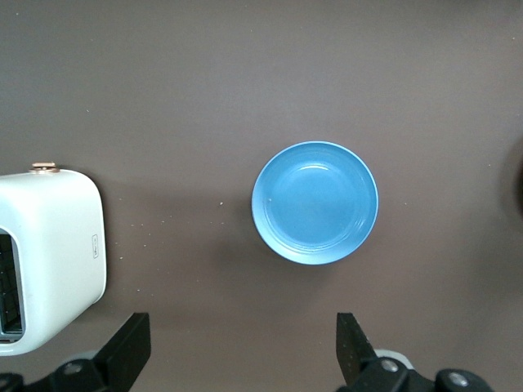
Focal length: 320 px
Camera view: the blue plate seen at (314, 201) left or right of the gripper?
From what I can see, right.
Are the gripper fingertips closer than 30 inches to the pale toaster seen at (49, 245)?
Yes.
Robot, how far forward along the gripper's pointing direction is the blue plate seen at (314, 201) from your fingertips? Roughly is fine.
The blue plate seen at (314, 201): 35 centimetres.
